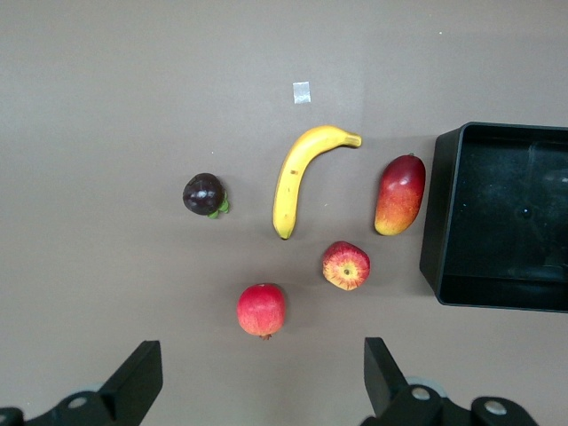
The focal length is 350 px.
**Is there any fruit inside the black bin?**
No, the part of the black bin in view looks empty.

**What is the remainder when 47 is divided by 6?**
The remainder is 5.

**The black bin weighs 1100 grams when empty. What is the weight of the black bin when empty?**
1100 grams

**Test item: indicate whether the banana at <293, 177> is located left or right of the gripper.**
Right

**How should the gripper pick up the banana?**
Gently, around the middle, without squeezing hard.

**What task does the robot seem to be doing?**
It seems to be getting ready to pick up the fruit, perhaps to put it in the black bin.

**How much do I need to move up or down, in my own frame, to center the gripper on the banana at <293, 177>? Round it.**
9 centimeters up

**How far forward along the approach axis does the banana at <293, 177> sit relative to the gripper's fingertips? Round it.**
34 centimeters

